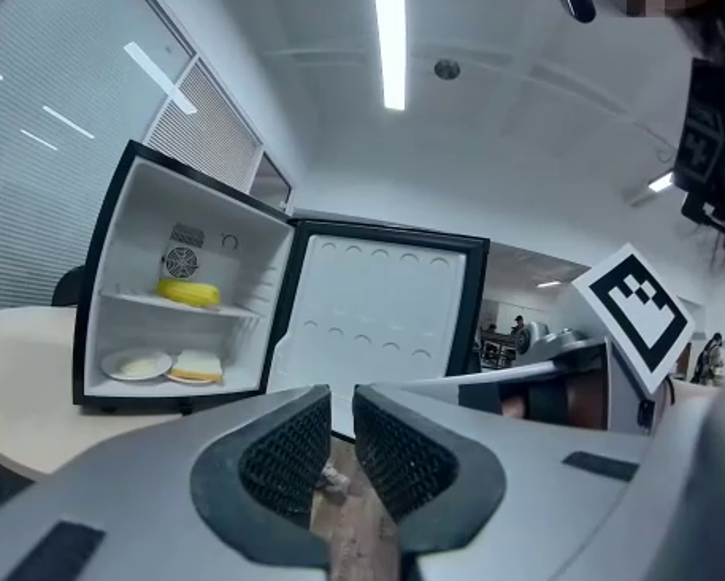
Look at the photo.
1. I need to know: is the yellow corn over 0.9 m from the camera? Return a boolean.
false
